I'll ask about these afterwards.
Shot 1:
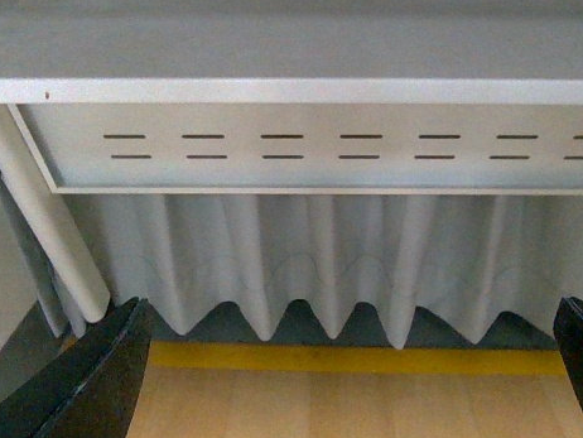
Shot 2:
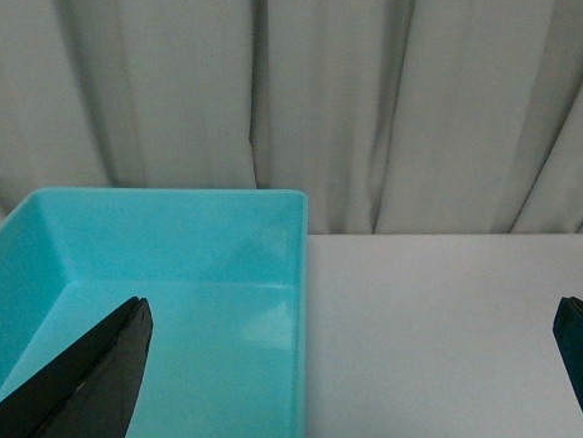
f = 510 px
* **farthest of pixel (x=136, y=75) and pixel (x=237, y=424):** pixel (x=136, y=75)
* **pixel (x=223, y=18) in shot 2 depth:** 0.398 m
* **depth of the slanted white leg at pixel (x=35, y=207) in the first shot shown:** 0.570 m
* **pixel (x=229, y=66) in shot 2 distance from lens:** 0.422 m
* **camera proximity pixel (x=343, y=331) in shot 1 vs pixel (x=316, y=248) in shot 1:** pixel (x=316, y=248) in shot 1
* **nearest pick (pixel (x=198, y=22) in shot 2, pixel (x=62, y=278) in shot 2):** pixel (x=198, y=22) in shot 2
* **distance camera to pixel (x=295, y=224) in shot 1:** 0.719 m
